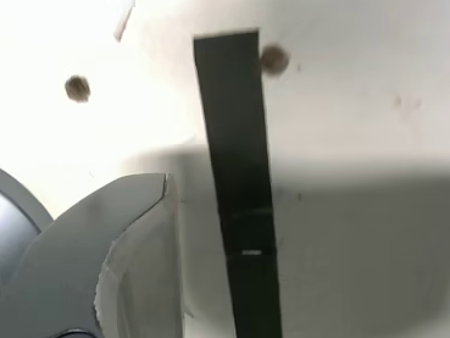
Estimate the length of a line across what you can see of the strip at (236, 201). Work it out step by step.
Actual span ≈ 2.0 cm
Opposite edges: (217, 203), (271, 198)
Span in the image = sqrt((271 - 217)^2 + (203 - 198)^2) = 54 px
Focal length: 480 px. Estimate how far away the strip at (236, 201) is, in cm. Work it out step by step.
Depth = focal length * actual span / span in the image = 480 * 2.0 / 54 = 17.8 cm
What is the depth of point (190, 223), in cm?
18.1
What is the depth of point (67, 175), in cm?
17.8
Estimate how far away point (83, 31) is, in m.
0.15
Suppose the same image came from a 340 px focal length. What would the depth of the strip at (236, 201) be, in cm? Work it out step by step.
Depth = focal length * actual span / span in the image = 340 * 2.0 / 54 = 12.6 cm
